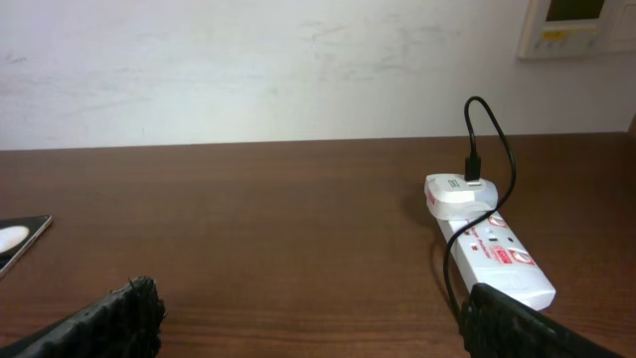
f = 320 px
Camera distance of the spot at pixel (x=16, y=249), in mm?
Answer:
373
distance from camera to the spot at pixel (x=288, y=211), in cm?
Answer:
42.4
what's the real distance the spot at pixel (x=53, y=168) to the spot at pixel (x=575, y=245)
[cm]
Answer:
79.1
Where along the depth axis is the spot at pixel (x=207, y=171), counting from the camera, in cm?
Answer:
53.4
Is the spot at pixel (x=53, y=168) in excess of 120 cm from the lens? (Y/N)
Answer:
N
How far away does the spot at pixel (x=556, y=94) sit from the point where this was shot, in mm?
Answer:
569
